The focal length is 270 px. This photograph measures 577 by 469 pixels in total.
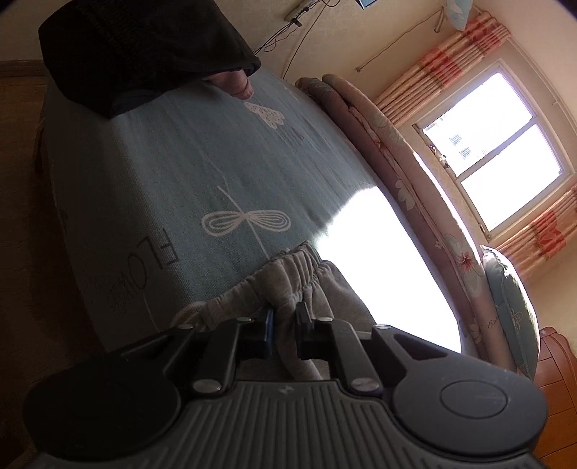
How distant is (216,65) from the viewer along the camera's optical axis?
237mm

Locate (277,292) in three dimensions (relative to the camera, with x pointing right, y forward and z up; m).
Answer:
(-0.005, 0.148, -0.027)

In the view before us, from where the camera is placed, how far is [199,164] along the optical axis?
240 millimetres

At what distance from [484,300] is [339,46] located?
186.4 centimetres

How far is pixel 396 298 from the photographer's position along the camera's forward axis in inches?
16.50

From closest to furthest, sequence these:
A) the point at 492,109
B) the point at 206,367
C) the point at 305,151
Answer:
1. the point at 206,367
2. the point at 305,151
3. the point at 492,109

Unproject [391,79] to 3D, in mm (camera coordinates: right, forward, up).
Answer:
(1014, 2089, 1571)

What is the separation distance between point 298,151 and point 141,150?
1.029ft

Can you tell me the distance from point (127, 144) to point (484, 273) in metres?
1.25

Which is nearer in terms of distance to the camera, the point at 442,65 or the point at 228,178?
the point at 228,178

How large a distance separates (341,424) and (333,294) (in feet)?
0.50

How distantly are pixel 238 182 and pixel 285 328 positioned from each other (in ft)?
0.58

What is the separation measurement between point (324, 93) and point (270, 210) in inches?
39.07

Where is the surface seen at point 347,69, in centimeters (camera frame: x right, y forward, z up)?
(53.7, 193.5, 150.5)

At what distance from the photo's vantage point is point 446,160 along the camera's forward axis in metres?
2.21

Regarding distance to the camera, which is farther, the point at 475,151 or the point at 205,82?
the point at 475,151

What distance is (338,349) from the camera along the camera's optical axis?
76 mm

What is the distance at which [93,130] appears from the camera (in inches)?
6.53

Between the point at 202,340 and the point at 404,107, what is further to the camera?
the point at 404,107

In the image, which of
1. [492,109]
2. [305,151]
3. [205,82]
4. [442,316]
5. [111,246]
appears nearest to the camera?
[111,246]

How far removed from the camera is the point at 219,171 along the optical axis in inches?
10.08

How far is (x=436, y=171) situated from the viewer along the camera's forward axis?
2.18 m

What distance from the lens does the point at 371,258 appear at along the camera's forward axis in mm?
424
